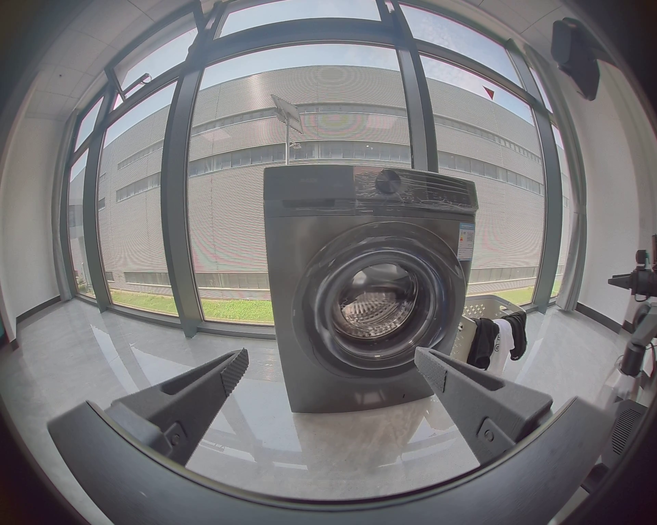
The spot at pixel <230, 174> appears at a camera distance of 92.7 centimeters.
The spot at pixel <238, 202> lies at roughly 96.3 centimeters from the camera.
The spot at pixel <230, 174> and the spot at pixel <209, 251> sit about 50.3 centimeters from each other.
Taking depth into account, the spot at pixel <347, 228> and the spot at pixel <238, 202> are 83.9 centimeters apart.
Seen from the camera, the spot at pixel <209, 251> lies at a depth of 102.6 centimeters.
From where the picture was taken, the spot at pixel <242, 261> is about 103.8 centimeters away.
